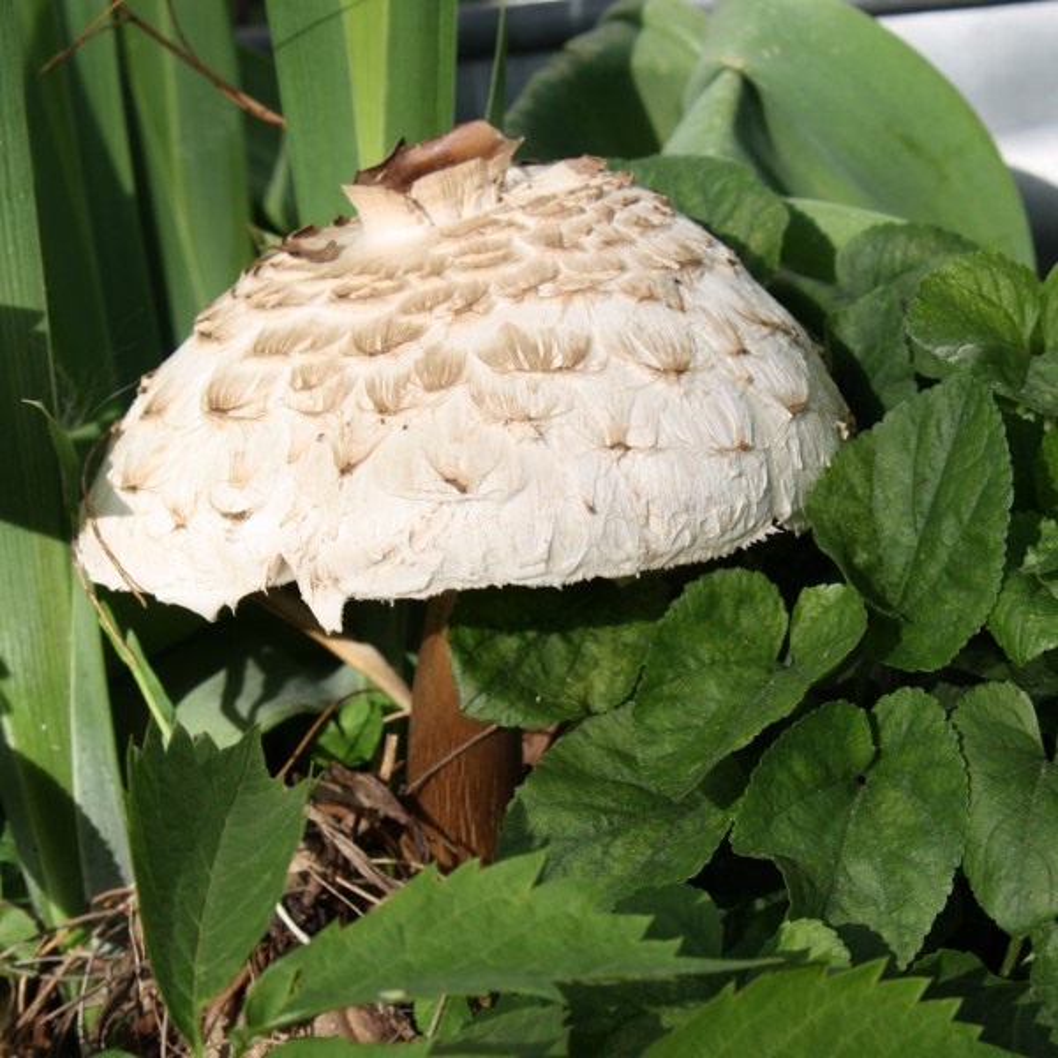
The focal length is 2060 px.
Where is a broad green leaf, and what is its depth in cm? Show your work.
Location: (468, 947)
Opposite edges: (260, 979), (743, 965)
Size in the image = sqrt((743 - 260)^2 + (979 - 965)^2) = 483 px
True size ≈ 7.5 cm
Depth = focal length * true size / size in the image = 2060 * 7.5 / 483 = 32.0 cm
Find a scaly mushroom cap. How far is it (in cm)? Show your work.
Location: (464, 397)
Opposite edges: (104, 466), (803, 334)
Size in the image = sqrt((803 - 104)^2 + (466 - 334)^2) = 711 px
True size ≈ 13.6 cm
Depth = focal length * true size / size in the image = 2060 * 13.6 / 711 = 39.4 cm
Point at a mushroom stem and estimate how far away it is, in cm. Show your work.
Location: (457, 755)
Opposite edges: (429, 603), (475, 854)
Size in the image = sqrt((475 - 429)^2 + (854 - 603)^2) = 255 px
True size ≈ 5.8 cm
Depth = focal length * true size / size in the image = 2060 * 5.8 / 255 = 46.9 cm
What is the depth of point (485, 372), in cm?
38.7
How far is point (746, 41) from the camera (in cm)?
61.1
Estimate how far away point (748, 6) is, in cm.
61.7
